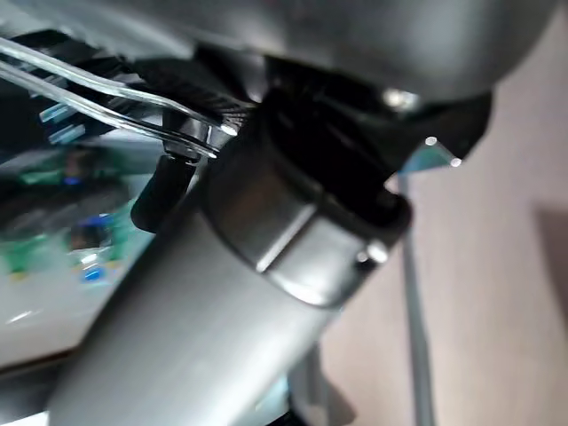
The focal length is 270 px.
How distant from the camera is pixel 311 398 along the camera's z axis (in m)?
1.10

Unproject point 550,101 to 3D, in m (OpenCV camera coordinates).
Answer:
(0.508, -0.240, 0.500)

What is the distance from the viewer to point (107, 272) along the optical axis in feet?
2.08

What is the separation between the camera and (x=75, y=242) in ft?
1.44

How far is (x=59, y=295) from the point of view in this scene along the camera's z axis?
592mm

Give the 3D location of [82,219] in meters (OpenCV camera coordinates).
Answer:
(-0.335, -0.011, 0.442)

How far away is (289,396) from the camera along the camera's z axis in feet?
3.01

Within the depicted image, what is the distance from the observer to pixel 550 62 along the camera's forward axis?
1.623 feet

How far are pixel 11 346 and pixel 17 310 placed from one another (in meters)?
0.07

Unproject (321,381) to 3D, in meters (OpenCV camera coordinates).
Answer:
(0.148, 0.636, 1.101)

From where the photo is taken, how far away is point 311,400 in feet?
3.62

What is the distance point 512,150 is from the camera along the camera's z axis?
1.824 feet

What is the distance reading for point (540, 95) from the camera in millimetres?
513
